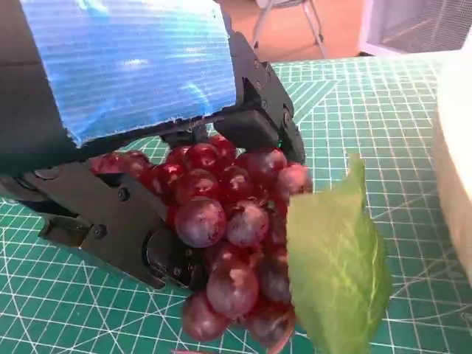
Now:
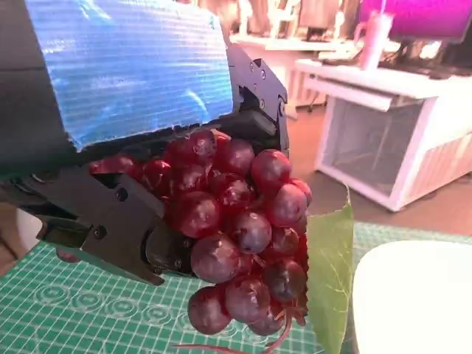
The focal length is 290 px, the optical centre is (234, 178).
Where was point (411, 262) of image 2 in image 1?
out of view
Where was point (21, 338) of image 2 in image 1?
out of view
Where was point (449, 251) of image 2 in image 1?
out of view
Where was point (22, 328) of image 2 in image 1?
out of view
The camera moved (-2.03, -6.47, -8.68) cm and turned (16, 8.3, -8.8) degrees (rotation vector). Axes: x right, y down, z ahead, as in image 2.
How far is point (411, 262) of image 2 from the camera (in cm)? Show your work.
In image 1: out of view, so can't triangulate
Estimated depth ~ 26.1 cm
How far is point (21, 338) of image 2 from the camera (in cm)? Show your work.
In image 1: out of view, so can't triangulate
Estimated depth ~ 22.5 cm
